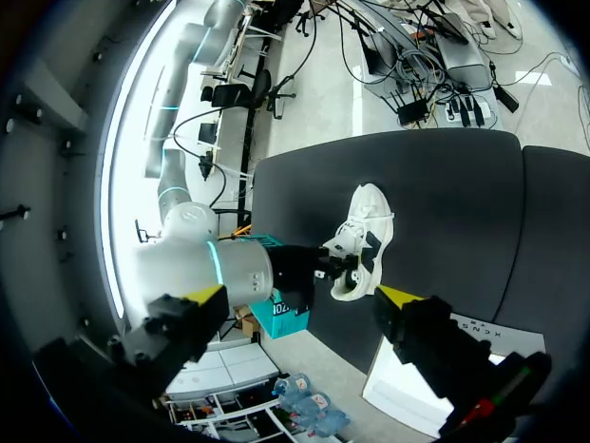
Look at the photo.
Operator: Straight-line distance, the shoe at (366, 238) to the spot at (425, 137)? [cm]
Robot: The distance is about 27.2 cm.
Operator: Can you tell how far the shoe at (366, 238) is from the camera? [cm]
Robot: Depth: 42.5 cm.
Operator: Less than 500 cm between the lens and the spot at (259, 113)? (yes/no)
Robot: yes
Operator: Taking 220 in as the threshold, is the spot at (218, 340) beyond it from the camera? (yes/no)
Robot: no
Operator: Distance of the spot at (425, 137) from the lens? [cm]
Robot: Roughly 35.0 cm from the viewpoint.
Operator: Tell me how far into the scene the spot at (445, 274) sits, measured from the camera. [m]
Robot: I'd estimate 0.320 m.
